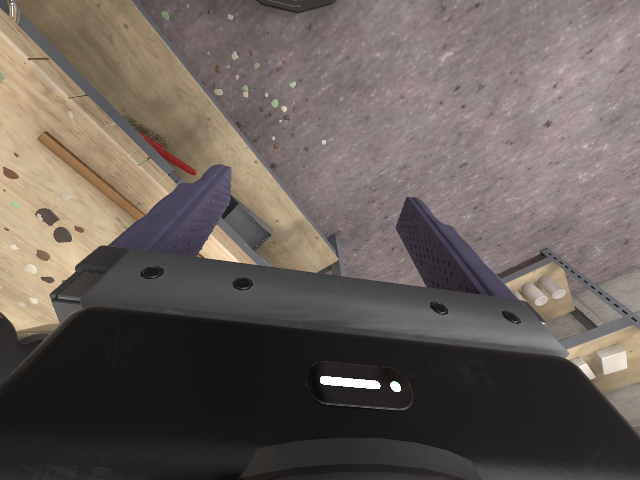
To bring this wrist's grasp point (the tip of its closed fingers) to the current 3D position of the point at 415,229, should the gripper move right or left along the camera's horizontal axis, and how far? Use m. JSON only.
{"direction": "right", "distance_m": 0.056}

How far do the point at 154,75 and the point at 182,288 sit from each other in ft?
3.52

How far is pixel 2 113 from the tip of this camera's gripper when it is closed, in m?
0.44

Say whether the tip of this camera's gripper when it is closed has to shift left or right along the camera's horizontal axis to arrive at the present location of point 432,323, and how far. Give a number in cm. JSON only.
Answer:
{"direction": "right", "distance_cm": 2.8}

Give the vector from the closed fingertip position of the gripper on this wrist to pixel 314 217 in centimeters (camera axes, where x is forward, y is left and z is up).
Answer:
(122.7, 2.6, 8.5)

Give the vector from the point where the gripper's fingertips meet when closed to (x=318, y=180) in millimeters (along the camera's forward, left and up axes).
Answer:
(1130, 6, 248)

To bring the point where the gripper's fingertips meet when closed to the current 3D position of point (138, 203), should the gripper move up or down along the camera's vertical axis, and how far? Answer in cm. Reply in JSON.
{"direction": "up", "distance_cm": 2.7}

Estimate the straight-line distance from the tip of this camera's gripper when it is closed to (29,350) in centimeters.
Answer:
22.1

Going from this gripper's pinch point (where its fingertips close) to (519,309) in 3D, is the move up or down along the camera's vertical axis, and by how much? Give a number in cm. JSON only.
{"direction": "down", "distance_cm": 4.6}

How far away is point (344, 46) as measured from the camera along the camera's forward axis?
1.05m

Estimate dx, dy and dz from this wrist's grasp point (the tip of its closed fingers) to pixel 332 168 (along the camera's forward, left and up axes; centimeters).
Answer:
(110.3, -5.7, 29.7)

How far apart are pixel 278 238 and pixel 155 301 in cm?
113.3

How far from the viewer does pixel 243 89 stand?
111.6 cm

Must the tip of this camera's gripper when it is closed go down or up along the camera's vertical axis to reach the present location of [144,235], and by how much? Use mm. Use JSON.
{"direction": "down", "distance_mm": 25}

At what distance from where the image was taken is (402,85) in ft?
3.69

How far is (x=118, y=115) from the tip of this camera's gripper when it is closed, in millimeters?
500

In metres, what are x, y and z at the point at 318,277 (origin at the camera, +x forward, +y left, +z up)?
(0.076, 0.000, -0.010)

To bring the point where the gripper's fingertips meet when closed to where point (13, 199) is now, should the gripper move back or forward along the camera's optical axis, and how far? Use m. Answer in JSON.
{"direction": "forward", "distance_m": 0.222}

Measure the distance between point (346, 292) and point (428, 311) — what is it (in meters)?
0.02

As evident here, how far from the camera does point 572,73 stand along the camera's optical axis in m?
1.12
